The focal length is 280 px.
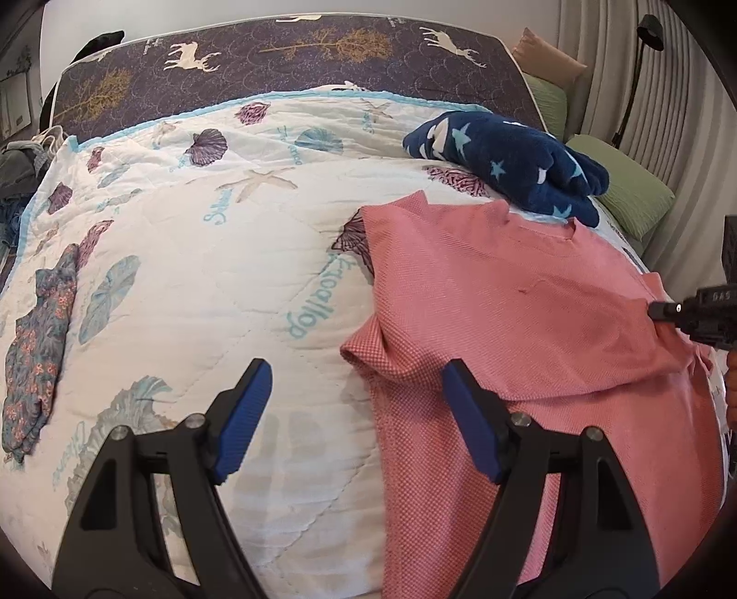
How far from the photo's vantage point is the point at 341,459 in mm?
112

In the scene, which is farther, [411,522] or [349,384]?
[349,384]

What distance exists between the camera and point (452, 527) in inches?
3.30

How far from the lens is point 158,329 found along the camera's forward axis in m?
0.157

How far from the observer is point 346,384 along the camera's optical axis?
0.139 m

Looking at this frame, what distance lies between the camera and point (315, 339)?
0.516 ft

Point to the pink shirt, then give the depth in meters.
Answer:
[530,323], 0.165 meters

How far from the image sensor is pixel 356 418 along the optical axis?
127mm

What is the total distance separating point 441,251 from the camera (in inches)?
7.95

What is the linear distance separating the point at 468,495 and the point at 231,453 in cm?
9.7

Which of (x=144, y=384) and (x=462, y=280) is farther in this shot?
(x=462, y=280)

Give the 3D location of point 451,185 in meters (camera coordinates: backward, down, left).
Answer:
(-0.315, -0.132, -0.116)

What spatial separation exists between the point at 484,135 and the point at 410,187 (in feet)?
0.460

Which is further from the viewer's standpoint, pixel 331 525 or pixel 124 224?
pixel 124 224

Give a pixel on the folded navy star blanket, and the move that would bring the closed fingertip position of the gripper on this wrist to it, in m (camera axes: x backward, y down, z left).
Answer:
(507, 161), offset (-0.147, -0.192, -0.181)

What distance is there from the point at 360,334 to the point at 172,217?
26.6cm

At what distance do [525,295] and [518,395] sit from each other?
8.9 cm

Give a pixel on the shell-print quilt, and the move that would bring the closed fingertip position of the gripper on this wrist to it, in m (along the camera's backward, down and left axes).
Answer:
(207,277), offset (-0.061, -0.047, 0.110)

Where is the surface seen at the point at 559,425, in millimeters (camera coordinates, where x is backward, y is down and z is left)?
(-113, 72, -111)

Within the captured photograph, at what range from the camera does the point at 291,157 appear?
50.8 centimetres
